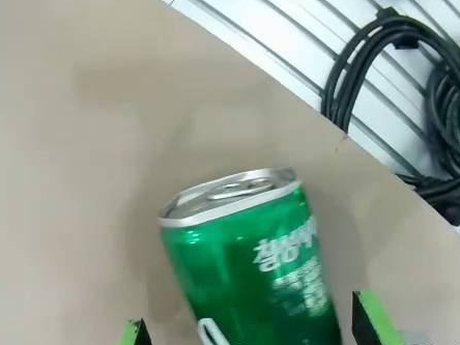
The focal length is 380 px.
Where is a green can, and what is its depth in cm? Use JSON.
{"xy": [260, 286], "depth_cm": 9.5}
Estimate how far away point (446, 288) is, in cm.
16.3
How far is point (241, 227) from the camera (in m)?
0.09
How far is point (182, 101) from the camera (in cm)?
12.8
